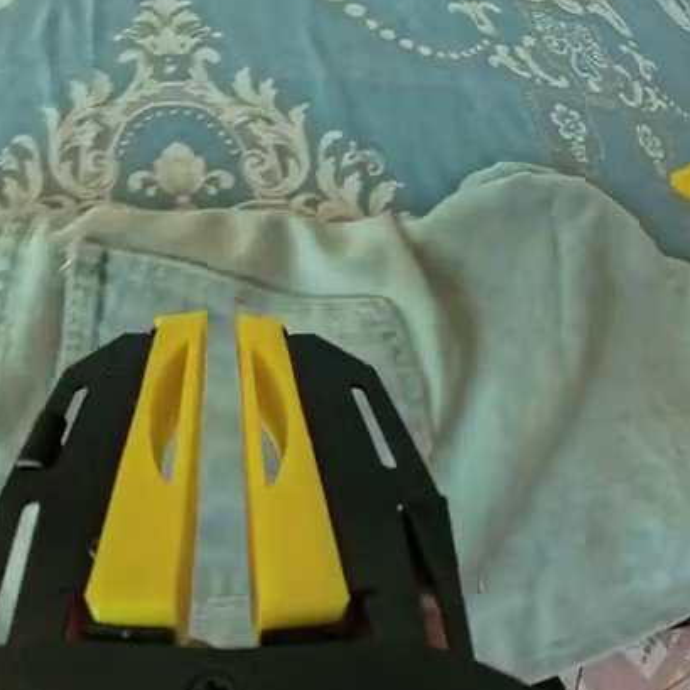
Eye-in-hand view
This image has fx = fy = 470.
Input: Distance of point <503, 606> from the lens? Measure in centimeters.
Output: 37.6 centimeters.
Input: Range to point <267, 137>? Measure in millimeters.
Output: 411 millimeters.
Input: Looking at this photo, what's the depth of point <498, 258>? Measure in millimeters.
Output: 412 millimeters.
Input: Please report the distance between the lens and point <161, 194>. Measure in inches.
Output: 14.7 inches.
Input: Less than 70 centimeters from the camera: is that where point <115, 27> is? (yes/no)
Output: Yes.
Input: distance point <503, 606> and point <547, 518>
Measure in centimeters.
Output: 8.5 centimeters.
